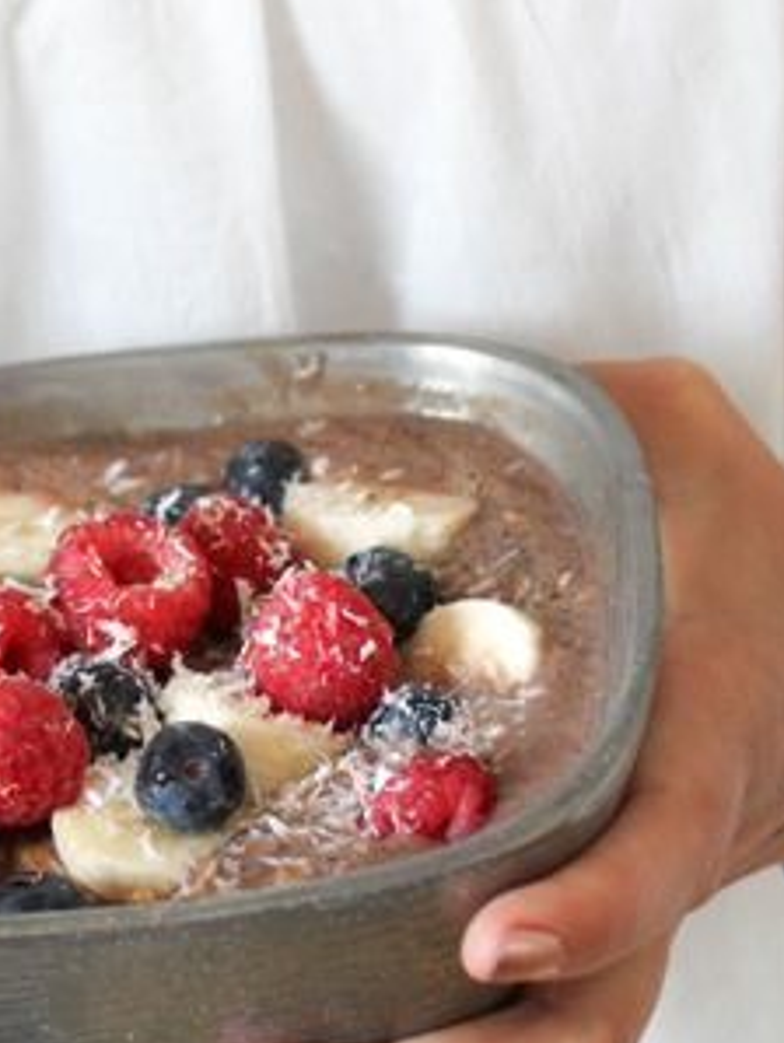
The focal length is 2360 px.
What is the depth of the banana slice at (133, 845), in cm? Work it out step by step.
Opposite edges: (53, 815), (200, 884)
Physical size ≈ 3.1 cm
Size in pixels = √((200 − 53)² + (884 − 815)²) = 162 px
Depth = focal length × physical size / size in pixels = 2360 × 3.1 / 162 = 45.2 cm
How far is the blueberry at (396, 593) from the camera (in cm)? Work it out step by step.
Opposite edges: (353, 554), (414, 632)
Physical size ≈ 2.2 cm
Size in pixels = √((414 − 353)² + (632 − 554)²) = 99 px
Depth = focal length × physical size / size in pixels = 2360 × 2.2 / 99 = 52.4 cm
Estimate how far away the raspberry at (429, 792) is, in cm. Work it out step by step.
Opposite edges: (365, 801), (495, 800)
Physical size ≈ 2.5 cm
Size in pixels = √((495 − 365)² + (801 − 800)²) = 130 px
Depth = focal length × physical size / size in pixels = 2360 × 2.5 / 130 = 45.4 cm
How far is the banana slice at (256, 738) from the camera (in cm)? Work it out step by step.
Opposite edges: (185, 672), (298, 784)
Physical size ≈ 3.2 cm
Size in pixels = √((298 − 185)² + (784 − 672)²) = 159 px
Depth = focal length × physical size / size in pixels = 2360 × 3.2 / 159 = 47.5 cm
